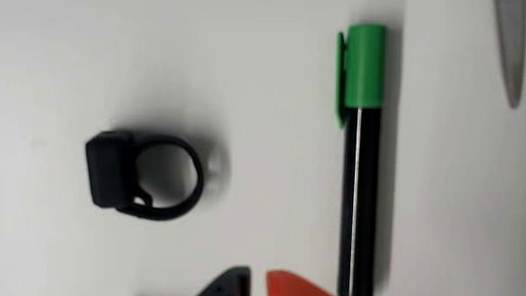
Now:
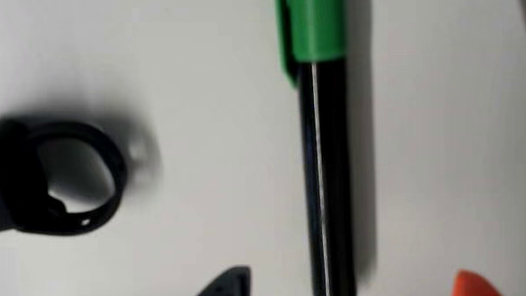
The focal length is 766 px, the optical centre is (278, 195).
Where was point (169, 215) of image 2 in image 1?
[231, 218]
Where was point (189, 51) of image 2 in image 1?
[266, 92]
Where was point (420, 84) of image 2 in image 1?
[437, 137]
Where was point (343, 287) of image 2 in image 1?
[362, 288]
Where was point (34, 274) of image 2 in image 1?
[114, 256]
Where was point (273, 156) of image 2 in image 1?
[319, 179]
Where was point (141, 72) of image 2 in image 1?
[227, 104]
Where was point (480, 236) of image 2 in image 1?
[473, 263]
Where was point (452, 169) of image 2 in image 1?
[456, 206]
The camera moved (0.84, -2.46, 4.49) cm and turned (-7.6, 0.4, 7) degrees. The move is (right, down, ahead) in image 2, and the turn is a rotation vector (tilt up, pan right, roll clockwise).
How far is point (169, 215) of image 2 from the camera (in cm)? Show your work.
Match in image 1: (231, 218)
Lens distortion: small
With the camera's turn undone = (231, 218) rotated by (7.6, -0.4, -7) degrees = (222, 122)
Parallax in y = 122 - 215 = -93 px
Pixels from centre = 122 - 195 = -73 px
Depth = (focal length * move down - pixels from centre * move ahead) / parallax = (766 * (-2.46) - (-73) * 4.49) / (-93) = (-1884.36 - (-327.77)) / (-93) = -1556.59 / (-93) = 16.7 cm
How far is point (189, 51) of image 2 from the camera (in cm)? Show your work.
Match in image 1: (266, 92)
Lens distortion: small
With the camera's turn undone = (266, 92) rotated by (7.6, -0.4, -7) degrees = (241, -11)
Parallax in y = -11 - 51 = -62 px
Pixels from centre = -11 - 195 = -206 px
Depth = (focal length * move down - pixels from centre * move ahead) / parallax = (766 * (-2.46) - (-206) * 4.49) / (-62) = (-1884.36 - (-924.94)) / (-62) = -959.42 / (-62) = 15.5 cm
